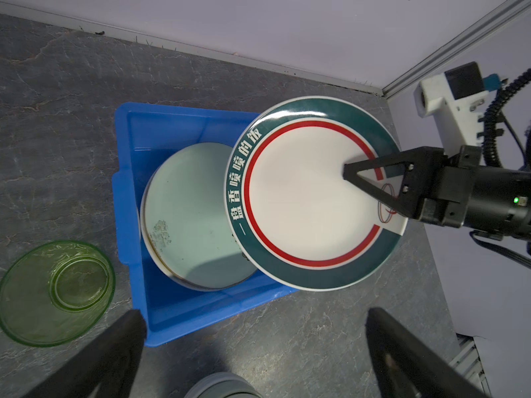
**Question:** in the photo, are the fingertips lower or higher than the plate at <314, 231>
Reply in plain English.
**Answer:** In the photo, the fingertips appear lower than the plate at <314, 231>.

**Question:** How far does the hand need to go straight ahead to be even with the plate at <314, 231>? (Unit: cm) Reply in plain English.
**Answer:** In the pointing direction, the distance still to close between the jaws and the plate at <314, 231> is 15.2 cm.

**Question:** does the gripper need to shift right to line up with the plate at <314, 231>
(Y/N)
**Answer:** Y.

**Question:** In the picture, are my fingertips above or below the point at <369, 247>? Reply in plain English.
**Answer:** In the picture, the fingertips are below the point at <369, 247>.

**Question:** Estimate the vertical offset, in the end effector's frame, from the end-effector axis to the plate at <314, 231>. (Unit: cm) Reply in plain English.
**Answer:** The gripper's vertical error to the plate at <314, 231>, expressed in its own frame, is 6.3 cm down.

